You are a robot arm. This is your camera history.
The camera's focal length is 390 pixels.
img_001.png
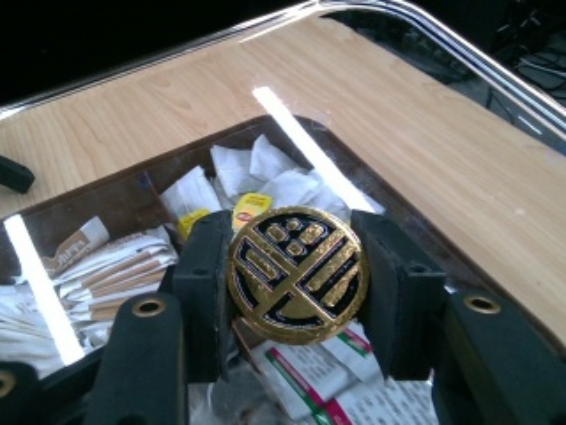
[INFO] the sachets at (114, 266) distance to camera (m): 0.226
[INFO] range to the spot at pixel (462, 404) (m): 0.068
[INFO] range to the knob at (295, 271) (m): 0.091
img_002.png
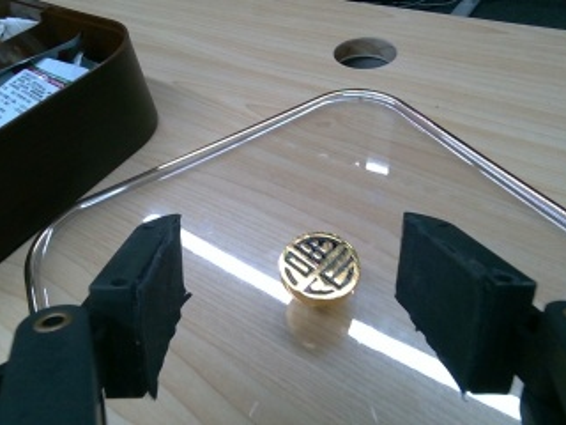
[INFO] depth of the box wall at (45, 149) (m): 0.203
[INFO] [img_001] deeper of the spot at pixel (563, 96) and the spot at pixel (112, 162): spot at pixel (563, 96)
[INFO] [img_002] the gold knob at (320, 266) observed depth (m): 0.160
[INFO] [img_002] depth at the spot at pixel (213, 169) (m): 0.244
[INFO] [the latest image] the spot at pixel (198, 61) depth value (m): 0.332
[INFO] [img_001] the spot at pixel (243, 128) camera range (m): 0.280
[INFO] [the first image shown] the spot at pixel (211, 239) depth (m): 0.088
